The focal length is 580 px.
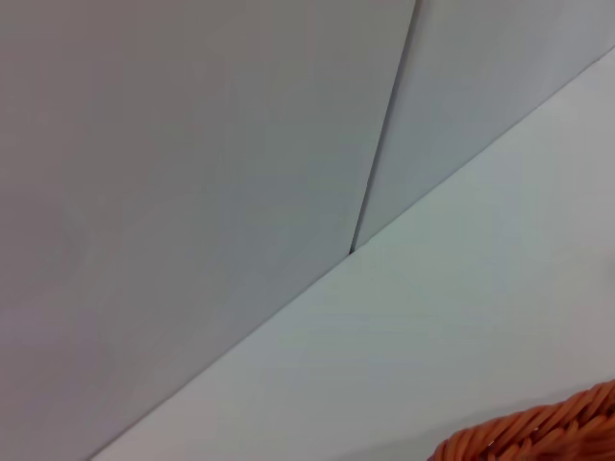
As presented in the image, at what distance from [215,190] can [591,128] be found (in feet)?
1.342

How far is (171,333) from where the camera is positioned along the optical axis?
250 mm

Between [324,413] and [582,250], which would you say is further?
[582,250]

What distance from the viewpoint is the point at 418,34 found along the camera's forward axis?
0.872 feet

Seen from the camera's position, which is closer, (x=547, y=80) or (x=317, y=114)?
(x=317, y=114)

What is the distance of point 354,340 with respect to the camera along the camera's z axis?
12.65 inches

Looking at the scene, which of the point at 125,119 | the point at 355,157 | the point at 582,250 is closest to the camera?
the point at 125,119

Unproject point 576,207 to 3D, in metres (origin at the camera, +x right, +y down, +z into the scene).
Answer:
(0.197, -0.018, 0.424)

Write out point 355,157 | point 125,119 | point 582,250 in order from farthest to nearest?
point 582,250 > point 355,157 > point 125,119

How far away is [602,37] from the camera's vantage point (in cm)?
55.3

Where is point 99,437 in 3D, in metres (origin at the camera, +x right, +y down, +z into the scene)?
(-0.087, 0.089, 0.256)

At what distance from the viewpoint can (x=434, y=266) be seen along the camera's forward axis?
36.8cm

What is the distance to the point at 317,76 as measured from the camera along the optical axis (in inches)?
8.75

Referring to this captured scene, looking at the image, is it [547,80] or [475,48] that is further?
[547,80]

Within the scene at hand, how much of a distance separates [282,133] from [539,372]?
0.201 meters

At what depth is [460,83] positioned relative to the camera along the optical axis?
0.340m

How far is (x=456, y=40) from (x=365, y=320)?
157 mm

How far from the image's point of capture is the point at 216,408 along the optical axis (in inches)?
11.20

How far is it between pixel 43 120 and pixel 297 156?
0.118 m

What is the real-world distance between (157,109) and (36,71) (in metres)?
0.039

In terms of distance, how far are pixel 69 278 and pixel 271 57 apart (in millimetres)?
96

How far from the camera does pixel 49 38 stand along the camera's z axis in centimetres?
13.3

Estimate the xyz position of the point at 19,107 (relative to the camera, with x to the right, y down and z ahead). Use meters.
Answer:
(-0.065, -0.029, 0.137)
